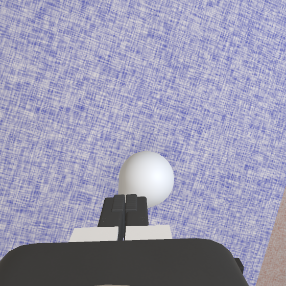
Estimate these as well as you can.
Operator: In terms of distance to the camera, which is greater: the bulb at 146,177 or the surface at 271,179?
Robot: The surface at 271,179
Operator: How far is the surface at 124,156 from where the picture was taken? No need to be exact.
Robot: 26 cm
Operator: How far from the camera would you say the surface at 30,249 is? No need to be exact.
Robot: 9 cm
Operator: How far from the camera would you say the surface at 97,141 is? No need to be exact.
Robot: 25 cm
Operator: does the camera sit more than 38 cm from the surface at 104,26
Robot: No
